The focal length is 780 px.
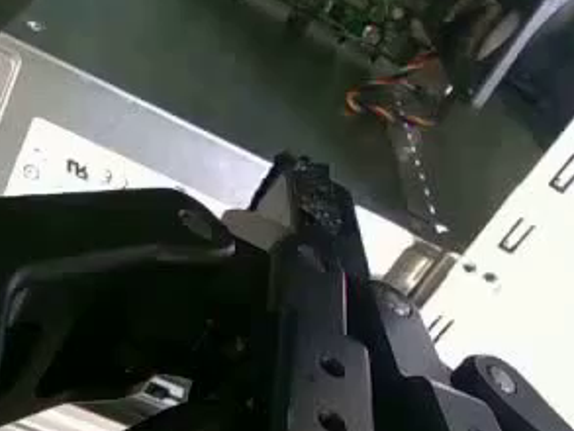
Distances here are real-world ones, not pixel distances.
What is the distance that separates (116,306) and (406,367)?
0.131 ft

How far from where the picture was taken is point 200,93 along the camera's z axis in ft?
0.77

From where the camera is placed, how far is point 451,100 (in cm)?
29.7

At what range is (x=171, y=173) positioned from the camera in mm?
221

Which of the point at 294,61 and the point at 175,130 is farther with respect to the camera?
the point at 294,61

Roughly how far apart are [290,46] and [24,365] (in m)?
0.26

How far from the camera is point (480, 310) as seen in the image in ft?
0.74

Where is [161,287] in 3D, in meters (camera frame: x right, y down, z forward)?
(-0.017, 0.009, 0.102)

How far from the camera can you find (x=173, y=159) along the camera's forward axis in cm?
21.9

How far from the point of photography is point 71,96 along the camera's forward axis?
8.28 inches

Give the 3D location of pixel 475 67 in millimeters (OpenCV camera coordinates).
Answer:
(53, -41, 219)

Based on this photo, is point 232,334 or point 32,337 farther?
point 232,334

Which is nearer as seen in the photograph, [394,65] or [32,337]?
[32,337]

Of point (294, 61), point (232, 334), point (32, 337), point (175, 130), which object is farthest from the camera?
point (294, 61)

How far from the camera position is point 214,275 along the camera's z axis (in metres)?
0.11

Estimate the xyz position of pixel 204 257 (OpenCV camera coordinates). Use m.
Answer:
(-0.011, 0.006, 0.108)

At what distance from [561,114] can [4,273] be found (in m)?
0.16

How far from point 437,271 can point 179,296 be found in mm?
135

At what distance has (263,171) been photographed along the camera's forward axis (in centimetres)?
22.1

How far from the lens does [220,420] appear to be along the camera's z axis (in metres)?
0.09

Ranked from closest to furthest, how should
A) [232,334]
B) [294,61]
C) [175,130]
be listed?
[232,334] → [175,130] → [294,61]

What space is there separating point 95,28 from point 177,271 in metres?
0.15

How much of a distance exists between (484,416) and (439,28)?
0.641 feet
